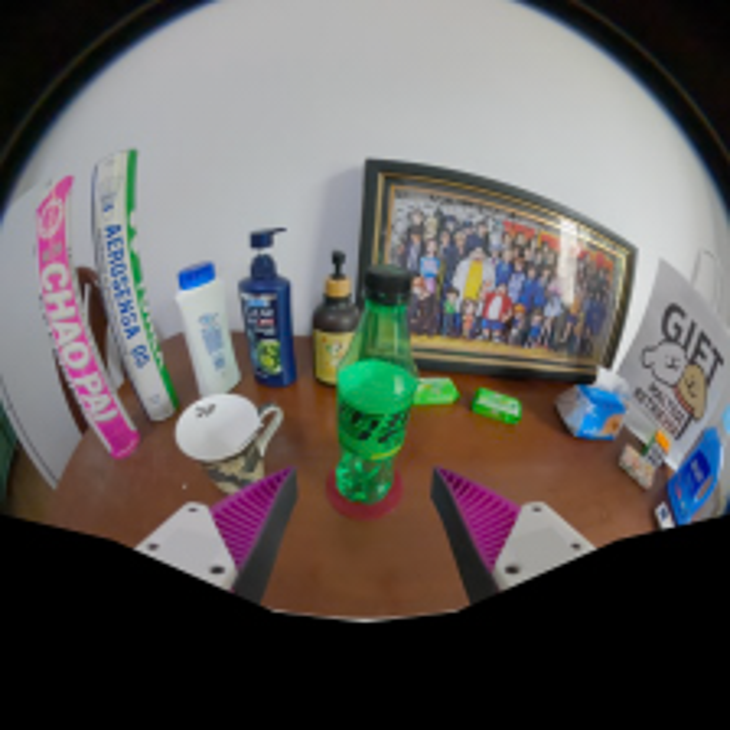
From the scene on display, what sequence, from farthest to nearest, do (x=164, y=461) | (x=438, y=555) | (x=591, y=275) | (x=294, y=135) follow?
(x=591, y=275)
(x=294, y=135)
(x=164, y=461)
(x=438, y=555)

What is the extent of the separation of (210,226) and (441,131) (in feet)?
1.558

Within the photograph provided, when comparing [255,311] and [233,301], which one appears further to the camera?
[233,301]

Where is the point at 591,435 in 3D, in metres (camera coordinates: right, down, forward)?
(0.398, 0.125, 0.369)

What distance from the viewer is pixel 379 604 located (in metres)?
0.198

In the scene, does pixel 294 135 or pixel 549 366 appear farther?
pixel 549 366

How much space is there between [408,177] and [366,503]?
458 millimetres

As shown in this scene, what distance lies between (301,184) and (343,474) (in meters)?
0.466

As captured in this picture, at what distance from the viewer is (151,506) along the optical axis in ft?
0.787

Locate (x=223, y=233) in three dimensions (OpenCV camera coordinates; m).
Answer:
(-0.281, -0.259, 0.470)

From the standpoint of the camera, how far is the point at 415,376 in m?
0.204

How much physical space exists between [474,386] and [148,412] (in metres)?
0.555

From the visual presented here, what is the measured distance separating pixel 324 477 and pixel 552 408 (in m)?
0.422

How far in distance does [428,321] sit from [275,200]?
0.356m

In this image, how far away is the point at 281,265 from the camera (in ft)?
1.680

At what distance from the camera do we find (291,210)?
0.452 m

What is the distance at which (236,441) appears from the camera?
0.301 meters

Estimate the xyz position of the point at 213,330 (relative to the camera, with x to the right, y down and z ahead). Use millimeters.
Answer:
(-219, -48, 368)

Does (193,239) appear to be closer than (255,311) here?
No

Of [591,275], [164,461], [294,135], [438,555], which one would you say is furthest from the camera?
[591,275]

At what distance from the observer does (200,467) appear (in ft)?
1.006

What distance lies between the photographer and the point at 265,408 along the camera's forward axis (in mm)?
297

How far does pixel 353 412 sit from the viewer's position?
0.675 ft
